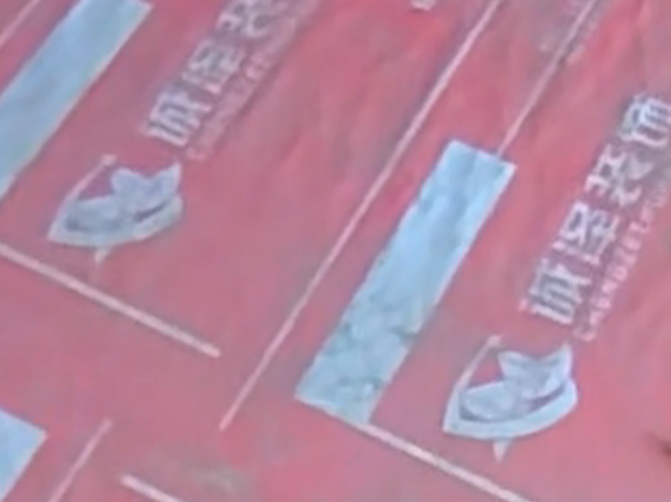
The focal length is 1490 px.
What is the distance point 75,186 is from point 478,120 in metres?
0.485

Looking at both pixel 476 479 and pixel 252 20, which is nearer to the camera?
pixel 476 479

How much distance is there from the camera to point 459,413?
1.607 metres

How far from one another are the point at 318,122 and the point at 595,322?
1.384 feet

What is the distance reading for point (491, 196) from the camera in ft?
5.694

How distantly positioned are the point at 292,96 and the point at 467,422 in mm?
486

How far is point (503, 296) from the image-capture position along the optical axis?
5.478 feet

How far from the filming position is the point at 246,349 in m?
1.646

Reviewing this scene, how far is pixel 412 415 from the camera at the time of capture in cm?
160.8

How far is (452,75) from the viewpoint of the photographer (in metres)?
1.818

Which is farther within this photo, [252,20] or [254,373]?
[252,20]

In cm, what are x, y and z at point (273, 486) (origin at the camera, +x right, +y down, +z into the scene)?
(-6.5, 24.9, 157.2)

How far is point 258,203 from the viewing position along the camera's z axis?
1.769m

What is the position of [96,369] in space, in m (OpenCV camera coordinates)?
(-0.260, 0.130, 1.644)

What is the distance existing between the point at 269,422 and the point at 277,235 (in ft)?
0.796

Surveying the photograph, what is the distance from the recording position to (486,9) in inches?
74.02

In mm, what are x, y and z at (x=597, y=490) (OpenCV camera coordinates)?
(278, 255, 1557)

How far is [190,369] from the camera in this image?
5.389 ft

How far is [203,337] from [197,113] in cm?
32.0

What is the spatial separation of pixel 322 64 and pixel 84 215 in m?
0.349
